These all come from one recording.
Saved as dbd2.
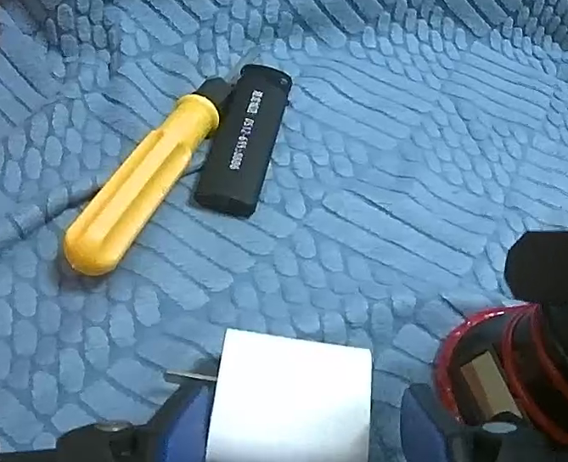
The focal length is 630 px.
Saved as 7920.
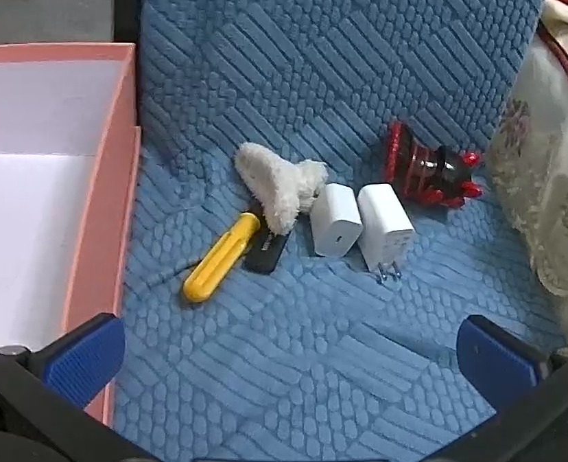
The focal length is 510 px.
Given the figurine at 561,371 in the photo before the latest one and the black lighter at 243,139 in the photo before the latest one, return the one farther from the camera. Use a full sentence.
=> Out of the figurine at 561,371 in the photo before the latest one and the black lighter at 243,139 in the photo before the latest one, the one further from the camera is the black lighter.
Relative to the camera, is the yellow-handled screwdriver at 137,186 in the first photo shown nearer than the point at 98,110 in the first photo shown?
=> Yes.
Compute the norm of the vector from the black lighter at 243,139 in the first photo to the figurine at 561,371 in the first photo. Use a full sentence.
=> The segment joining the black lighter at 243,139 in the first photo and the figurine at 561,371 in the first photo has a length of 160 mm.
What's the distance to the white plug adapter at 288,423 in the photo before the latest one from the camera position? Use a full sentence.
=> The distance from the camera to the white plug adapter at 288,423 in the photo before the latest one is 152 mm.
